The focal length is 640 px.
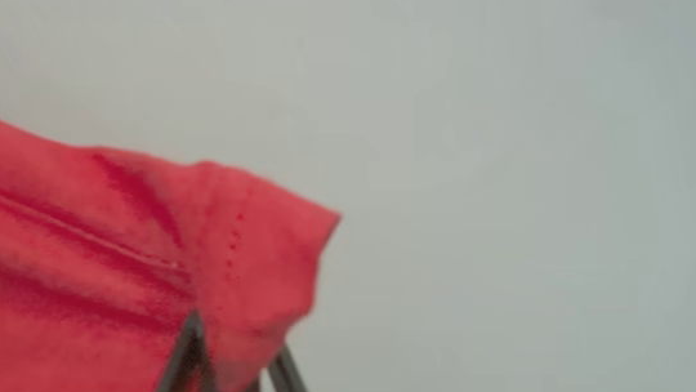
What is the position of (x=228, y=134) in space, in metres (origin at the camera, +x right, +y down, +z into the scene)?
(-0.061, -0.032, 0.328)

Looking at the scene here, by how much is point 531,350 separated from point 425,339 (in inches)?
2.41

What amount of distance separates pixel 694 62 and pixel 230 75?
0.216m

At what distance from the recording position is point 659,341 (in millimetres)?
388

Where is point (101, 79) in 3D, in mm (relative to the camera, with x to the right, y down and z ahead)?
(-123, -60, 312)

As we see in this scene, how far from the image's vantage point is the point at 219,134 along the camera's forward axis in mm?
327

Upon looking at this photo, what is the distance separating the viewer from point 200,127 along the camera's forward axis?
0.325 metres

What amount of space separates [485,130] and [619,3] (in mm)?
77

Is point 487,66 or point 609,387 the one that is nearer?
point 487,66

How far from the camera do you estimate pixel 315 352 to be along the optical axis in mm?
378

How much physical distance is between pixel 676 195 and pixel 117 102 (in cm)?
28.8

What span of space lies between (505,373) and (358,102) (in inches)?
7.37

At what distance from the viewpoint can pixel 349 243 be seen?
13.93 inches

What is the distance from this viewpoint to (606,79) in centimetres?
33.4

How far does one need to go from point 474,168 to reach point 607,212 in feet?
0.242

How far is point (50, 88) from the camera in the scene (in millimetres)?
311

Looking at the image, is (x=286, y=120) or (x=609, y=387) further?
(x=609, y=387)

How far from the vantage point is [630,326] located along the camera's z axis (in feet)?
1.259

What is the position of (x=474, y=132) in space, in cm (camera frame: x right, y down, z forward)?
(6.1, -3.0, 33.8)

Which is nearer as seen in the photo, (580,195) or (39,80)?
(39,80)

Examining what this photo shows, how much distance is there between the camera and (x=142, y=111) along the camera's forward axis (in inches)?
12.57
